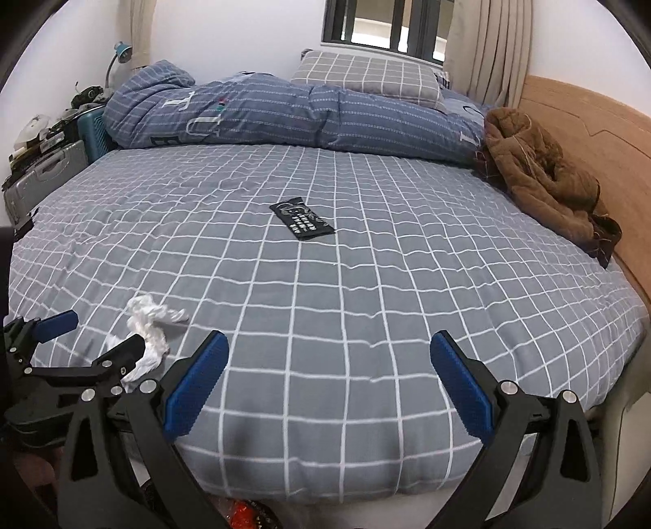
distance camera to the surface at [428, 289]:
29.3 centimeters.
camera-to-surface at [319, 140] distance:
75.4 centimeters.
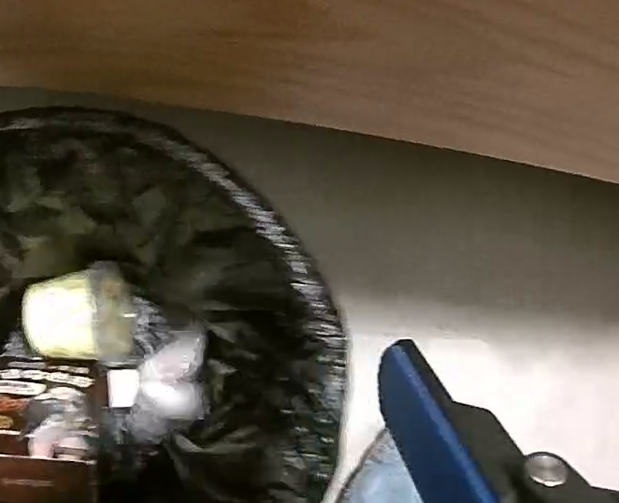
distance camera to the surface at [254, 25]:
21.3 centimeters.
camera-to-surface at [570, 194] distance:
61.2 centimeters.
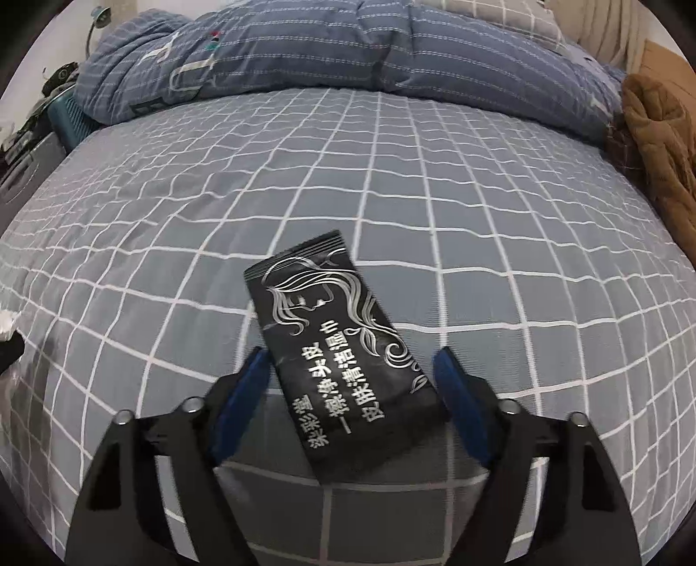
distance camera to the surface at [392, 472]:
8.6 centimeters.
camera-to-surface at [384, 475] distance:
8.5 centimeters.
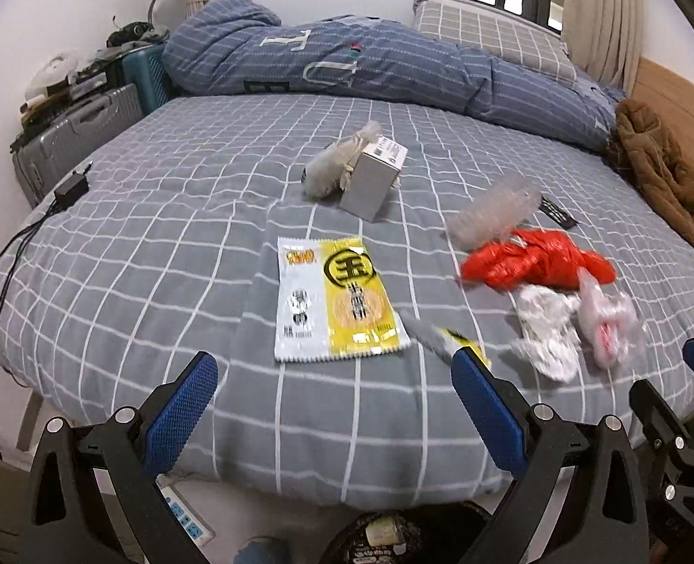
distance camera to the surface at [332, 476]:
16.0 centimeters.
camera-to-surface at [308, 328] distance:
19.6 centimeters.
